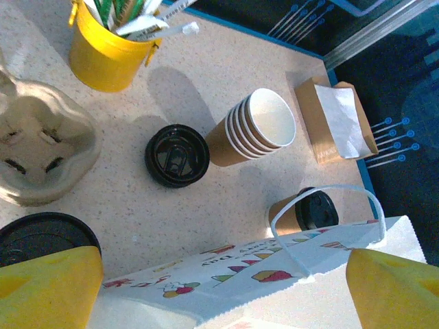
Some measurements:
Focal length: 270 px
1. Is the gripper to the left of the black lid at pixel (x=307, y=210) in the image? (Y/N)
Y
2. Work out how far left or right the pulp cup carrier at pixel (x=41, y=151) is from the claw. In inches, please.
left 7.6
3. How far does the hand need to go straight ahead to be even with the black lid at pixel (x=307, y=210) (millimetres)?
270
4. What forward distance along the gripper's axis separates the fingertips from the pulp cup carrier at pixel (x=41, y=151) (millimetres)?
184
